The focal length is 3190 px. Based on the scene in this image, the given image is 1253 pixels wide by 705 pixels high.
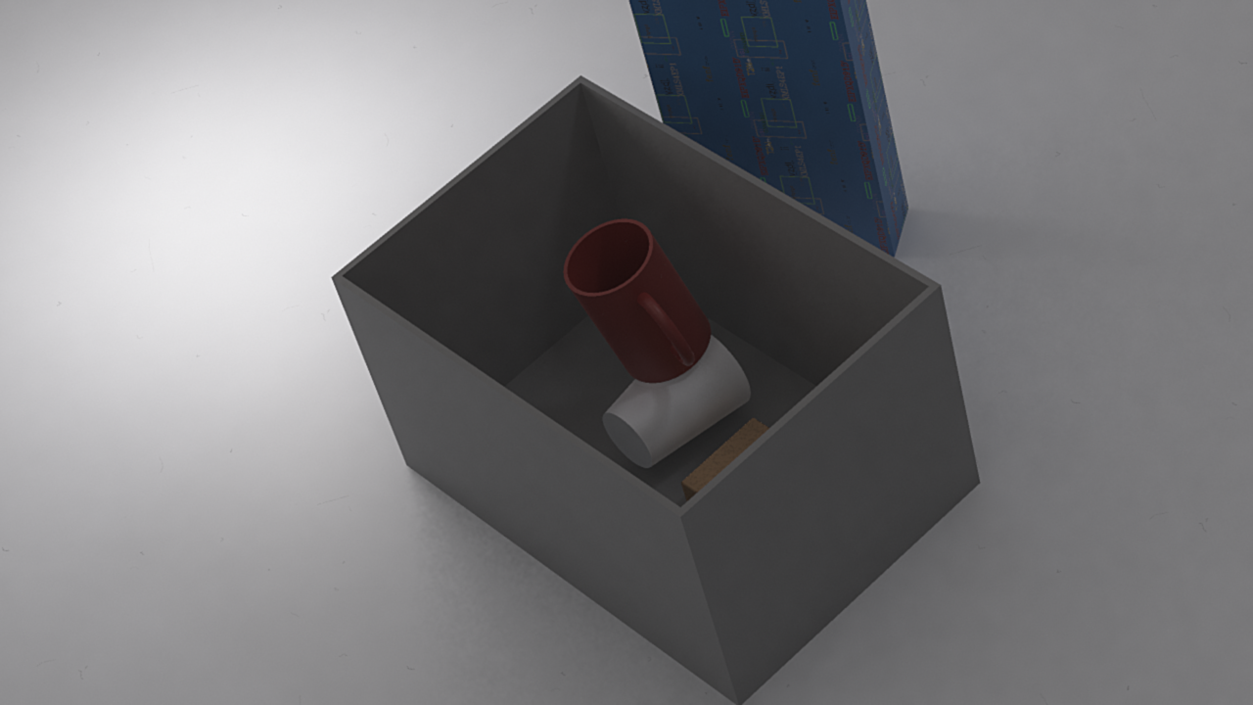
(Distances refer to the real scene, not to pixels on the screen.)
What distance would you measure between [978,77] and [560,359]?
1.445ft

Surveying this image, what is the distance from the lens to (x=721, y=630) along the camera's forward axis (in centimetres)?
224.6

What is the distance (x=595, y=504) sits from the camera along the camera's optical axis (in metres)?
2.260

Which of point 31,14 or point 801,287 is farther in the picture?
point 31,14

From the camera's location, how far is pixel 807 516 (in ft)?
7.403

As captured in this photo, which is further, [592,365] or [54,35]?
[54,35]

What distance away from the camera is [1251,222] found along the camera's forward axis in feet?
8.265

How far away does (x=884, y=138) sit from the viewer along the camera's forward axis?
2.520 m

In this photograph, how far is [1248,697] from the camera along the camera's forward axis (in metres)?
2.222

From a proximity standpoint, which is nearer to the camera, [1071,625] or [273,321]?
[1071,625]

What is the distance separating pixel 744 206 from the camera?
93.85 inches

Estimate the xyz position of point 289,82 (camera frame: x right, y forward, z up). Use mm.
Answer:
(-304, 2875, 243)

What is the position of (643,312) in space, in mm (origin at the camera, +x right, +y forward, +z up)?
(13, 2372, 29)

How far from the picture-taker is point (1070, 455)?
2.400m

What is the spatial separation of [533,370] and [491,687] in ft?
1.020

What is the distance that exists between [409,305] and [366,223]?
304 mm

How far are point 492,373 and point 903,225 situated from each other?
35.5 cm

